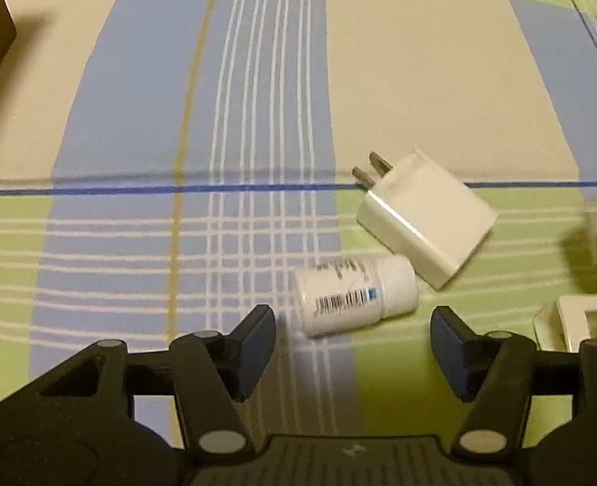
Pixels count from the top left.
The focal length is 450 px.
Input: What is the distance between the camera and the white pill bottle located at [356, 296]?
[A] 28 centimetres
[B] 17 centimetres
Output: B
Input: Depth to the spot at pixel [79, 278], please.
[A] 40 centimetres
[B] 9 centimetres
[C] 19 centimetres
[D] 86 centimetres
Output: C
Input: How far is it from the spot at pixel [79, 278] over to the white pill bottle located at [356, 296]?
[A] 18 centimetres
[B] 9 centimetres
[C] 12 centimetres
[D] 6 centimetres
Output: C
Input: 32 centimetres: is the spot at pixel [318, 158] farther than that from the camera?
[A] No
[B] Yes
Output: A
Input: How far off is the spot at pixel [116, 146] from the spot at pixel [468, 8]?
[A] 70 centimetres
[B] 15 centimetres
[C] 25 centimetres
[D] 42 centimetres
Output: C
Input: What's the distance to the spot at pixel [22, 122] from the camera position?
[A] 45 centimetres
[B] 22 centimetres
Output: B
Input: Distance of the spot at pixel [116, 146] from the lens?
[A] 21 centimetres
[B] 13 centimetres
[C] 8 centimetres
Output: A
